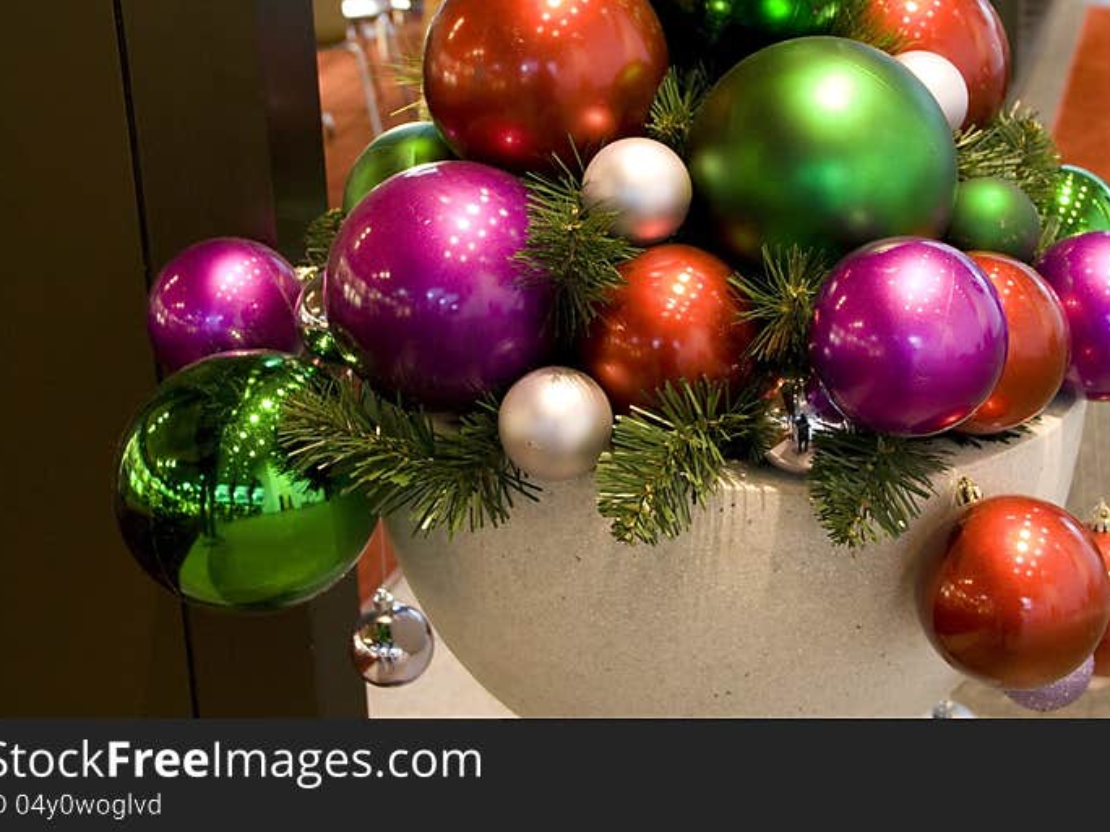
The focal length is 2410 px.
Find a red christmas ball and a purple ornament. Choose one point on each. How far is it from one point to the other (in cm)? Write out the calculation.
Red christmas ball: pixel (542, 59), depth ≈ 183.7 cm
Purple ornament: pixel (437, 286), depth ≈ 177.4 cm
Difference in the image plane ≈ 18.8 cm
Depth difference = 183.7 - 177.4 = 6.3 cm
Straight-line distance = √(difference in the image plane² + depth difference²) = √(18.8² + 6.3²) = 19.8 cm
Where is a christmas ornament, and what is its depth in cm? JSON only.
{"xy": [820, 151], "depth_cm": 179.1}
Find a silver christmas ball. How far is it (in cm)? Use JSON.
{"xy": [554, 424], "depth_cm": 173.2}
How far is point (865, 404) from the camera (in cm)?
172.5
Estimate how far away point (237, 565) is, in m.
1.841
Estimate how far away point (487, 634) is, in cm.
187.8
